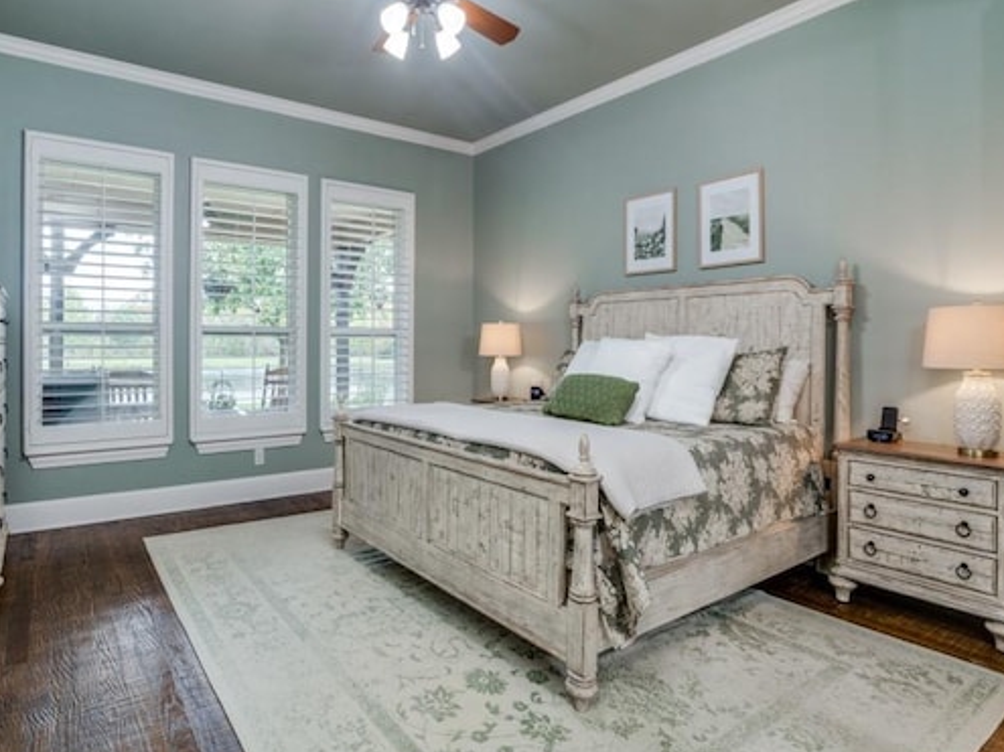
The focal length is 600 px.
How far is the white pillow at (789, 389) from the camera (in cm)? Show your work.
Endpoints: (798, 357), (783, 423)
True span ≈ 35.5 cm
Apparent span = sqrt((798 - 783)^2 + (423 - 357)^2) = 68 px
Depth = focal length * true span / apparent span = 600 * 35.5 / 68 = 313.2 cm
